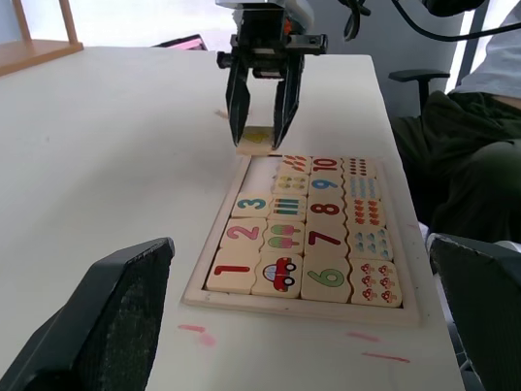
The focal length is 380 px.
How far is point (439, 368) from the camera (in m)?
0.182
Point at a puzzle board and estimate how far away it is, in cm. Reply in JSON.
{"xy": [304, 243], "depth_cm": 25.4}
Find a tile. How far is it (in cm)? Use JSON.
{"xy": [278, 270], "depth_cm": 23.2}
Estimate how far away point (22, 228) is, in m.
0.270
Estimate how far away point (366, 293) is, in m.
0.217
